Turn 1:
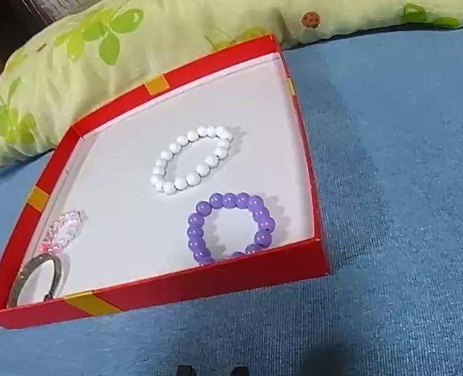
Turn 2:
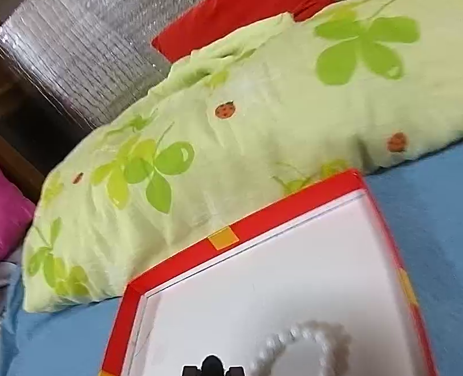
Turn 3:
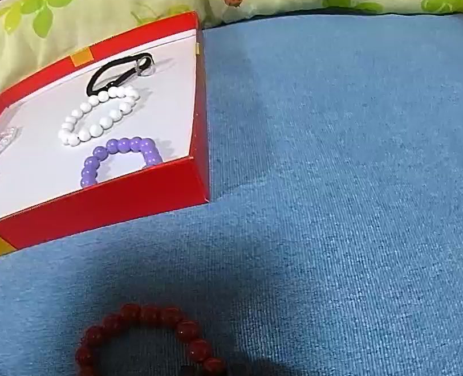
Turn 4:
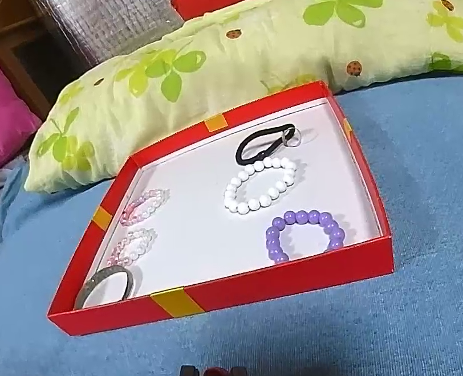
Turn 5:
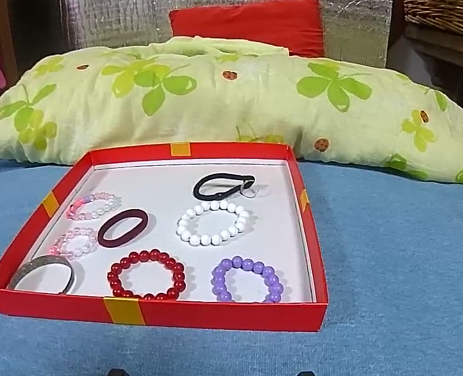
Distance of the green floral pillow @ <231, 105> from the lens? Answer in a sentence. The distance from the camera to the green floral pillow @ <231, 105> is 43.9 cm.
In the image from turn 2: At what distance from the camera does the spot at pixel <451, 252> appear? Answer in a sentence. The camera sees the spot at pixel <451, 252> at a depth of 20.0 cm.
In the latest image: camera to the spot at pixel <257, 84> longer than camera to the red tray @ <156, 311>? yes
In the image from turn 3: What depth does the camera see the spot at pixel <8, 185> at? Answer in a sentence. From where the picture was taken, the spot at pixel <8, 185> is about 24.2 cm away.
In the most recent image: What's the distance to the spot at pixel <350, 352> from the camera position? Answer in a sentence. Relative to the camera, the spot at pixel <350, 352> sits at a depth of 21.1 cm.
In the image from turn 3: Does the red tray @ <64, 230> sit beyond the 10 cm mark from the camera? yes
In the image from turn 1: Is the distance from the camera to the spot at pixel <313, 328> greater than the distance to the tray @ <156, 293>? no
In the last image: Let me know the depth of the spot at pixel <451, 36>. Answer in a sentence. The camera depth at the spot at pixel <451, 36> is 62.8 cm.
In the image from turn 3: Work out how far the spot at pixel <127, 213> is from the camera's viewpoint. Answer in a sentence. The range from the camera to the spot at pixel <127, 213> is 17.4 cm.
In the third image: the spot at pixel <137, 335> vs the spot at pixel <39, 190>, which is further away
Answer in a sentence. Between the spot at pixel <137, 335> and the spot at pixel <39, 190>, the object deeper in the scene is the spot at pixel <39, 190>.
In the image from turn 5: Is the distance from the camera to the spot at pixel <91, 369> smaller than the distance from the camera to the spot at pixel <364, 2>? yes
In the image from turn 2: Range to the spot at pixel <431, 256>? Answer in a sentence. The camera depth at the spot at pixel <431, 256> is 20.7 cm.
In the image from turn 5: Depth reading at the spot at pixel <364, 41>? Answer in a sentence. The camera is separated from the spot at pixel <364, 41> by 91.3 cm.
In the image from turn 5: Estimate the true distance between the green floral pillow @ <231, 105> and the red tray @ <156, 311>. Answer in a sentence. The green floral pillow @ <231, 105> and the red tray @ <156, 311> are 29.3 cm apart.
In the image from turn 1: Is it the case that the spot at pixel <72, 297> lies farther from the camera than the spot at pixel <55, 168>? no
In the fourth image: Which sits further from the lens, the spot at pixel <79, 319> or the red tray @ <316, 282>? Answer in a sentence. Of the red tray @ <316, 282> and the spot at pixel <79, 319>, the one with the larger depth is the spot at pixel <79, 319>.
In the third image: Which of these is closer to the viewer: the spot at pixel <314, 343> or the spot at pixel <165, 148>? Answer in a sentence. Between the spot at pixel <314, 343> and the spot at pixel <165, 148>, the lens is nearest to the spot at pixel <314, 343>.
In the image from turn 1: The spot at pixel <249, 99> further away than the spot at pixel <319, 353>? yes
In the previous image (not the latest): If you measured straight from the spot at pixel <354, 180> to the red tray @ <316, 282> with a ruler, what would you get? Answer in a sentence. Between the spot at pixel <354, 180> and the red tray @ <316, 282>, the distance is 10.2 cm.
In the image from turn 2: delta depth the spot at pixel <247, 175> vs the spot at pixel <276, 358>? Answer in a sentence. The range offset of the spot at pixel <247, 175> beyond the spot at pixel <276, 358> is 9.6 cm.
